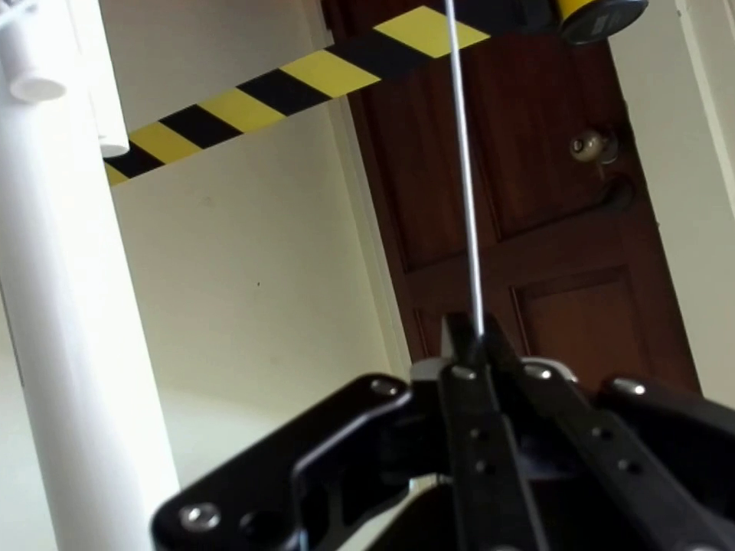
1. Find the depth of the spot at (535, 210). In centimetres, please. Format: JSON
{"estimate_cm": 115.0}
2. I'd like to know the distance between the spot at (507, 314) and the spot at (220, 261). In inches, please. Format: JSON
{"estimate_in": 30.1}
